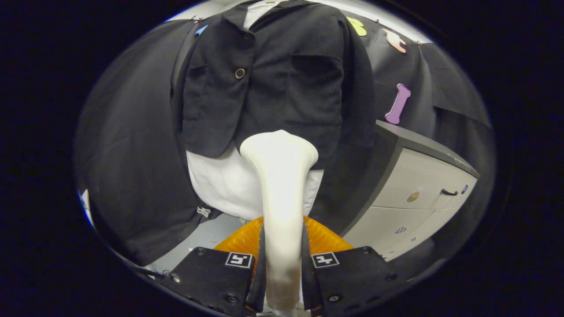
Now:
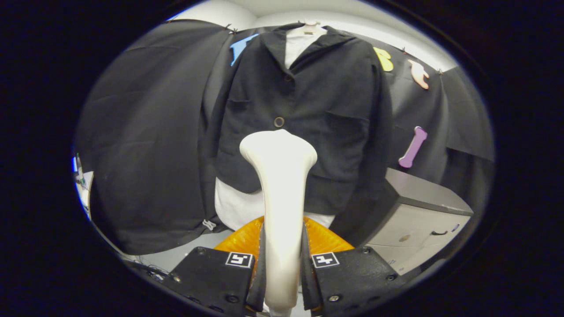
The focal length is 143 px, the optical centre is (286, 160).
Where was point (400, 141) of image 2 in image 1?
[384, 96]
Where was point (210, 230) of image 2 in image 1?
[206, 217]
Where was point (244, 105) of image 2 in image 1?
[203, 69]
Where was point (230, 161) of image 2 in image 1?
[195, 127]
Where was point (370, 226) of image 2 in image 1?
[369, 181]
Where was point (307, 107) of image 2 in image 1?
[269, 54]
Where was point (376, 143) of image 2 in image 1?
[355, 86]
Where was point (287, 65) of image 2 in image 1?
[247, 27]
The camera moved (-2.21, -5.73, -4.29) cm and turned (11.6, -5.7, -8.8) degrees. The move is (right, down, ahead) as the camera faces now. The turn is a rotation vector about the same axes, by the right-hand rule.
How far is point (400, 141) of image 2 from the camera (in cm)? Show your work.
Match in image 1: (384, 96)
Lens distortion: too large to triangulate
Depth ≈ 62.5 cm
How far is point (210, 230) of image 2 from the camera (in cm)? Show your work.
Match in image 1: (206, 217)
Lens distortion: too large to triangulate
Depth ≈ 158.2 cm
